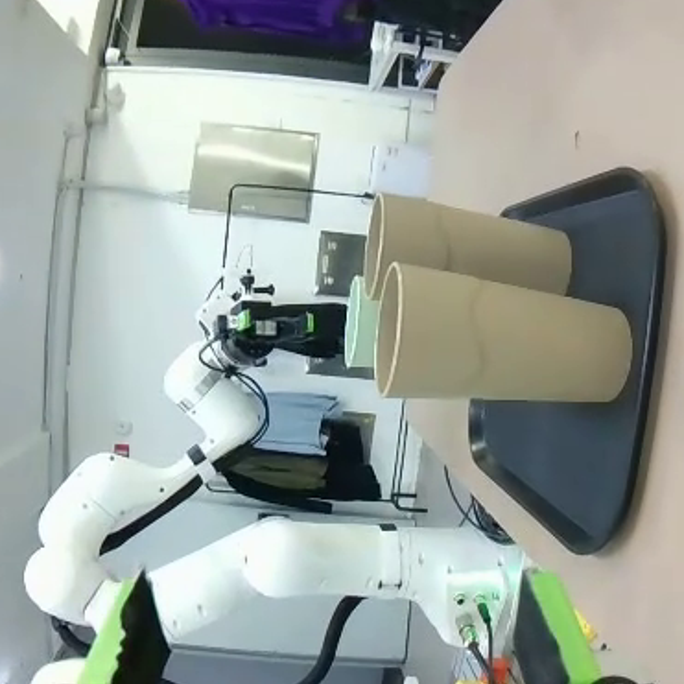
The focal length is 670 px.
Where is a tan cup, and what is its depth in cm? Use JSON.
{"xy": [458, 334], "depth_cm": 38.5}
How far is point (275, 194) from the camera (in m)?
4.214
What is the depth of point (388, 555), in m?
0.940
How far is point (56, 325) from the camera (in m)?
4.101
